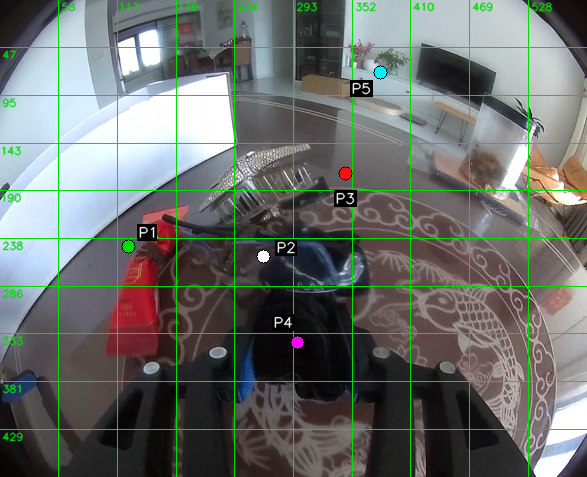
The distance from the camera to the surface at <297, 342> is 8.4 cm.
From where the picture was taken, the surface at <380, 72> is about 193.7 cm away.
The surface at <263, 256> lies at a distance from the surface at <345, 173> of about 16.5 cm.
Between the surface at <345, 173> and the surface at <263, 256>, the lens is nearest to the surface at <263, 256>.
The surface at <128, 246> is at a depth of 16.2 cm.
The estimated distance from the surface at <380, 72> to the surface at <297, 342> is 305.7 cm.
